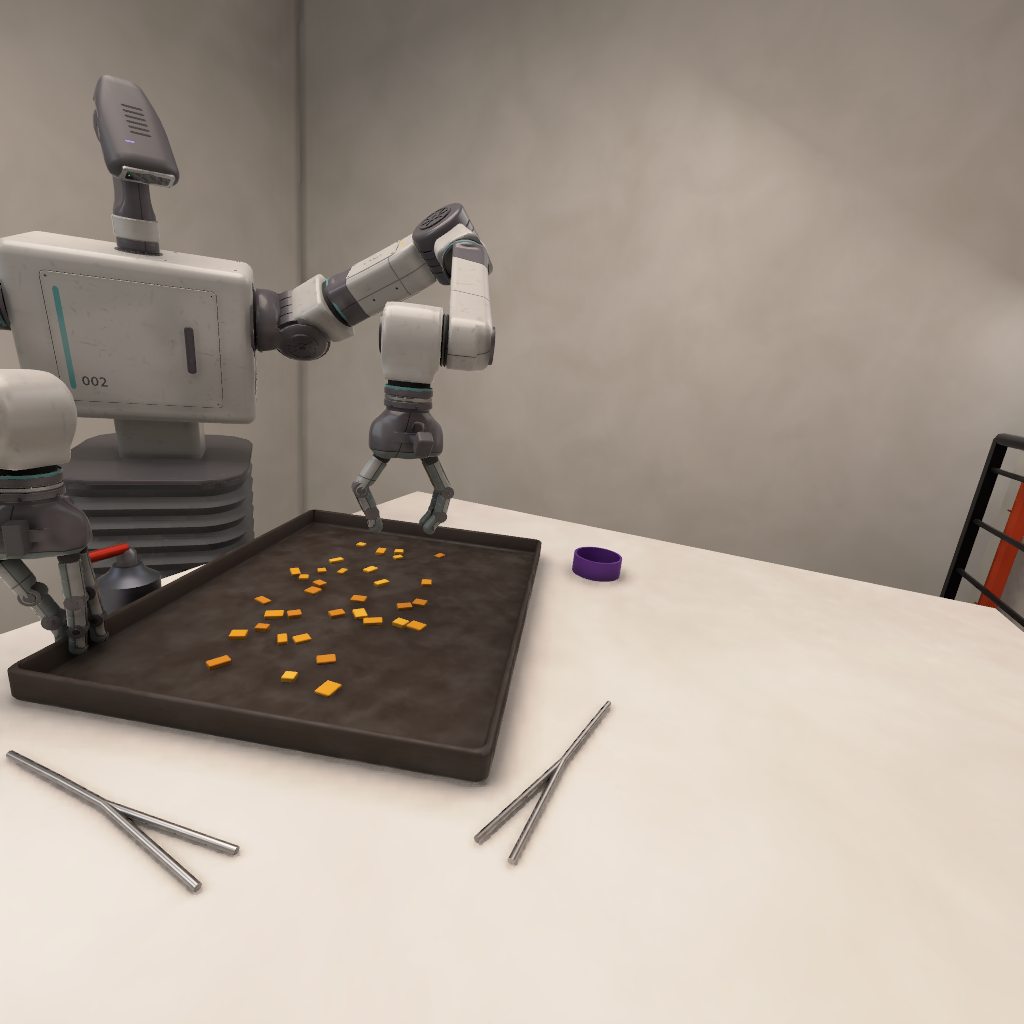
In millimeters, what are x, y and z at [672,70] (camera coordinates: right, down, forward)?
(584, -1607, 1959)

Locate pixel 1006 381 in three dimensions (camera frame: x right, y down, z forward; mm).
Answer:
(1656, -437, 1802)

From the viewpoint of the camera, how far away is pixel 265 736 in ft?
1.63

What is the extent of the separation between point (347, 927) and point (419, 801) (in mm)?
112

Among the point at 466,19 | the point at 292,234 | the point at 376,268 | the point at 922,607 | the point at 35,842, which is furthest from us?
the point at 292,234

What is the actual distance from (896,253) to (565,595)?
1846mm

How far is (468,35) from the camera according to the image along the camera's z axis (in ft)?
7.18

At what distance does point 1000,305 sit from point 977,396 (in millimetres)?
292

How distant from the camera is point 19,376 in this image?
1.636ft

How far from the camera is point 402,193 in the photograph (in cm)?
243.9

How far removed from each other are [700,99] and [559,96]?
542 mm

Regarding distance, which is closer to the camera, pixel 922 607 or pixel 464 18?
pixel 922 607

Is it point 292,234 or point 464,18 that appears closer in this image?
point 464,18

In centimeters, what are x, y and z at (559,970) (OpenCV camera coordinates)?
(3.0, 29.1, 34.2)

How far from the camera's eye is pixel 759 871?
0.43 metres

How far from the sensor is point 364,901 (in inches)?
14.65

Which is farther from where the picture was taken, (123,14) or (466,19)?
(466,19)

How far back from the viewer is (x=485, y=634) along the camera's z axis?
73.8cm

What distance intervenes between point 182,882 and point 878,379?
231.3 centimetres

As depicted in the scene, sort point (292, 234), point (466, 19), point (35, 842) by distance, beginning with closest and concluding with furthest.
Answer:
point (35, 842)
point (466, 19)
point (292, 234)

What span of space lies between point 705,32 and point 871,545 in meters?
1.95

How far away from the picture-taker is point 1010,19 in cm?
161.7

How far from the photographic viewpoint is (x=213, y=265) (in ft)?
3.08
